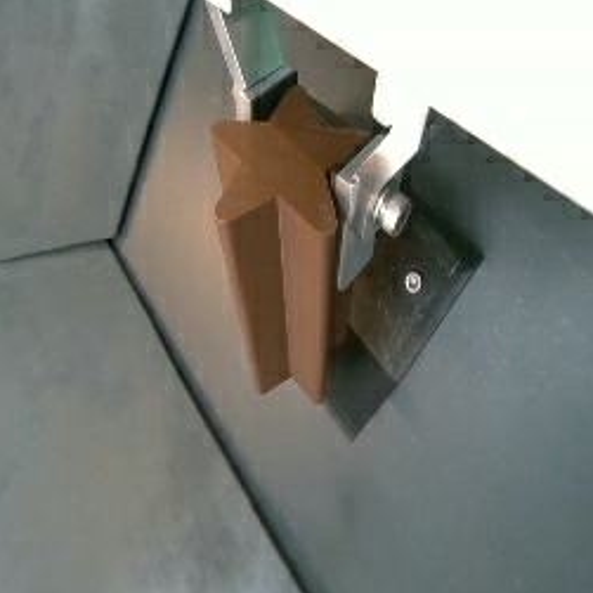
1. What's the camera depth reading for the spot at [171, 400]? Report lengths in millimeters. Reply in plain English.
Somewhere near 340 millimetres.
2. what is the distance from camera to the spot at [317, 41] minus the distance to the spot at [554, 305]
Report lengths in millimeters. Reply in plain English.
65 millimetres behind.
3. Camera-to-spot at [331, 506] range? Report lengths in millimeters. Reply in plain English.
Around 275 millimetres.
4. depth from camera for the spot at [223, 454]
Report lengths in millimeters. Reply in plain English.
The depth is 321 millimetres.
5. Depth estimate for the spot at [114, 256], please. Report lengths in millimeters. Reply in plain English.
Depth: 402 millimetres.
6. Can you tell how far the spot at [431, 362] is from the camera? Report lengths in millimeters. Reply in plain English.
I'd say 229 millimetres.
